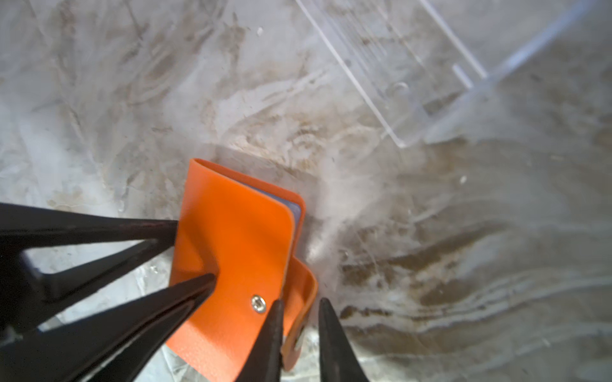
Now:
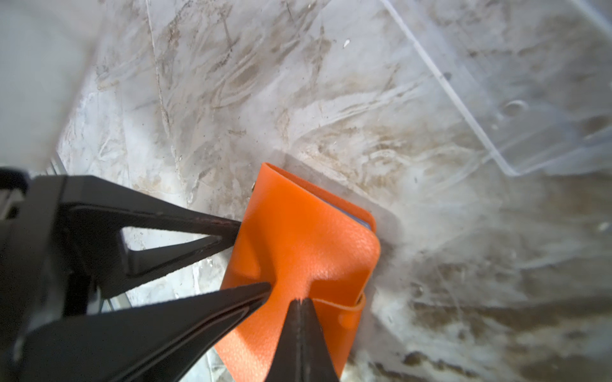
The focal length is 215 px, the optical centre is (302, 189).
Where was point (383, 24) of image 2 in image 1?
[291, 12]
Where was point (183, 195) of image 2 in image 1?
[112, 205]
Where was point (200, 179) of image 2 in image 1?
[129, 184]
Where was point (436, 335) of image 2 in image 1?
[361, 289]
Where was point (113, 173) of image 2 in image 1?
[19, 191]
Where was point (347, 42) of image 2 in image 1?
[260, 30]
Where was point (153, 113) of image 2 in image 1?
[58, 115]
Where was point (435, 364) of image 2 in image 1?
[363, 312]
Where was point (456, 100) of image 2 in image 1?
[357, 84]
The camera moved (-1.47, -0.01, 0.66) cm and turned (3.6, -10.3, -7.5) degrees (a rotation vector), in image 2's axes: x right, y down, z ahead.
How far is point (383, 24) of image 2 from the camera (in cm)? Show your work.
Match in image 1: (291, 12)
Lens distortion: small, but non-square pixels can throw off triangulation
Estimated depth ≈ 10.2 cm
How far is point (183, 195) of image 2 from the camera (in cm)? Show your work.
Match in image 1: (112, 205)
Lens distortion: small
With the camera's turn undone = (112, 205) rotated by (-3.6, 10.3, 7.5) degrees = (170, 196)
Parallax in x = 170 − 183 = -13 px
Pixels from centre = 170 − 302 = -132 px
Depth = (focal length × move right − pixels from centre × move ahead) / parallax = (215 × (-1.47) − (-132) × 0.66) / (-13) = (-316.05 − (-87.12)) / (-13) = -228.93 / (-13) = 17.6 cm
